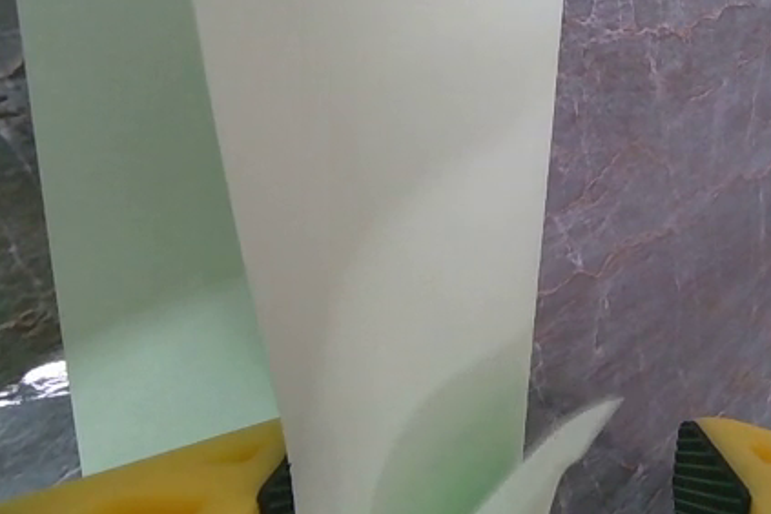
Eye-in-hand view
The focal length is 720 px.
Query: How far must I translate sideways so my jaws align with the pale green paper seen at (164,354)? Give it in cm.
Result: Roughly 5.3 cm left for the pale green paper seen at (164,354).
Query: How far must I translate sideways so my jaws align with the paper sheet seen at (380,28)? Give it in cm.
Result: Roughly 2.1 cm left for the paper sheet seen at (380,28).
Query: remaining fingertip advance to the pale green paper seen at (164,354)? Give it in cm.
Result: I'd say 1.9 cm.
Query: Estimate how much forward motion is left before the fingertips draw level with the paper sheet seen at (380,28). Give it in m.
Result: I'd say 0.049 m.
